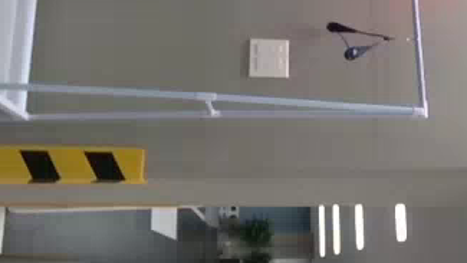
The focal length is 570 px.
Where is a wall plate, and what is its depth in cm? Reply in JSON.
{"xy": [270, 58], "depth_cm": 172.0}
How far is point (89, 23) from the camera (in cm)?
175.3
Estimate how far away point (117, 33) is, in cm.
174.4
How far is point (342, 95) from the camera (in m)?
1.687
